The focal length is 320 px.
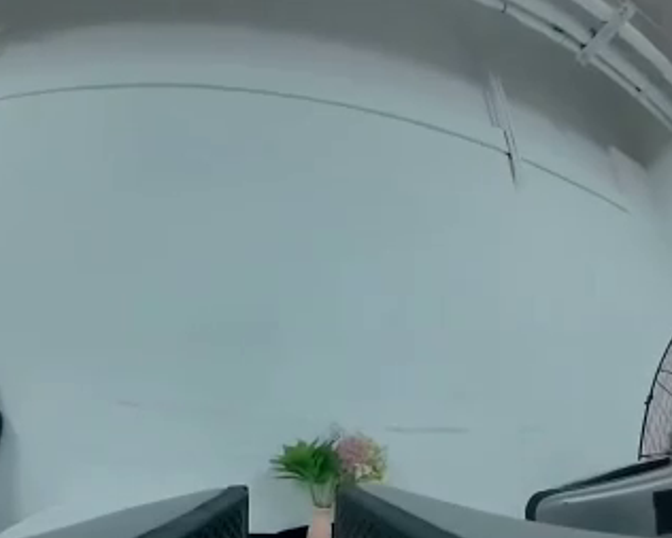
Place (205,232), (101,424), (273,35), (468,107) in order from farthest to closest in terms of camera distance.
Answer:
(468,107), (273,35), (205,232), (101,424)

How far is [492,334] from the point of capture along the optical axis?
976 mm

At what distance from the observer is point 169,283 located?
30.86 inches

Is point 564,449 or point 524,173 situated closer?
point 564,449

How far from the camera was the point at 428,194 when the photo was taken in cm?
110.1

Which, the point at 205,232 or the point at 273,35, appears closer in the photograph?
the point at 205,232

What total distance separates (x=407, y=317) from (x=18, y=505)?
1224mm

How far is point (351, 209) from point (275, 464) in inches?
29.47

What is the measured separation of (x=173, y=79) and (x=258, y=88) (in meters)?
0.315

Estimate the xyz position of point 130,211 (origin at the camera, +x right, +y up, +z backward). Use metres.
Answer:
(-0.587, 0.188, -0.828)

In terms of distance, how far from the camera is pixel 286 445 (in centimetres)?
71.0

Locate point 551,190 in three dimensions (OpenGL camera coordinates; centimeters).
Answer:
(93.3, 36.3, -131.4)

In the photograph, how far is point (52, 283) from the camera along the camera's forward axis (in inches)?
27.25

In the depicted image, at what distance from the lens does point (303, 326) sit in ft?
2.736

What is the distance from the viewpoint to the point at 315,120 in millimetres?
1103

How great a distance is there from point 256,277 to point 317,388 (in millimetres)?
340

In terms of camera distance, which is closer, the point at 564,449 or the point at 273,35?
the point at 564,449

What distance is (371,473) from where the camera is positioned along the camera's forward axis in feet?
1.990

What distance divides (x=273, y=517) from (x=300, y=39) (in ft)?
5.659

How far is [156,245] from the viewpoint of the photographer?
0.812 m

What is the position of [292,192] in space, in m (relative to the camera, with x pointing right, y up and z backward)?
(-0.128, 0.234, -0.974)

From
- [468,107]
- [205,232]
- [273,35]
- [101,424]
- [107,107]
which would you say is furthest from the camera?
[468,107]

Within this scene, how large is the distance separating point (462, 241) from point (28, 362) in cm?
136.0
